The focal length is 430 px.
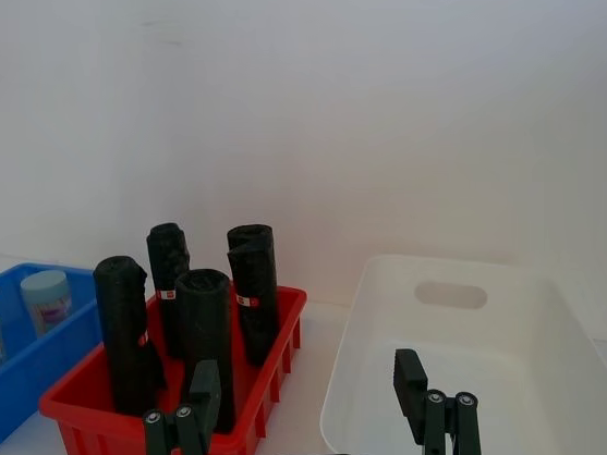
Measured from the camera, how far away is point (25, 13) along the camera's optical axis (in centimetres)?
58.1

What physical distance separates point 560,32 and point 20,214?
813mm

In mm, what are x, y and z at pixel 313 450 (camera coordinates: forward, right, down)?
(389, 9, 205)

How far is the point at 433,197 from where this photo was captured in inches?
20.84

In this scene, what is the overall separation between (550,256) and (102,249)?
65.5 centimetres

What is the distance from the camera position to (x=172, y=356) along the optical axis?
1.629 ft

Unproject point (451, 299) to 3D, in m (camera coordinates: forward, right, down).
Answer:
(0.499, 0.172, 0.084)

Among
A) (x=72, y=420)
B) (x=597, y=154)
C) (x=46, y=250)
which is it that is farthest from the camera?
(x=46, y=250)

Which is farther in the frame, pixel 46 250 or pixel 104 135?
pixel 46 250

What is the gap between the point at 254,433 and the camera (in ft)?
1.21

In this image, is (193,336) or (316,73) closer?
(193,336)

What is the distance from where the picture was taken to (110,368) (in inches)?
15.29

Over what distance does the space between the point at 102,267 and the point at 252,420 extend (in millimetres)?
180

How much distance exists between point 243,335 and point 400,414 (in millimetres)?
182

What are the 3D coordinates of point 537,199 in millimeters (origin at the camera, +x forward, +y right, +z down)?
(498, 271, -32)

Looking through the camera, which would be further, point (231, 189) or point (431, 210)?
point (231, 189)

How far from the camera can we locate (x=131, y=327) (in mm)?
375

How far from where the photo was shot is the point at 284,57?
515 mm

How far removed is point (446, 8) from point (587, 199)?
10.38 inches

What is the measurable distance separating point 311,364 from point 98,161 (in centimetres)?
43.2

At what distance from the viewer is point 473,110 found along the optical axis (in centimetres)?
48.2

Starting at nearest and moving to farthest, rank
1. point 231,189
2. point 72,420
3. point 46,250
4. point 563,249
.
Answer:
point 72,420 → point 563,249 → point 231,189 → point 46,250

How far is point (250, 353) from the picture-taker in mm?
476
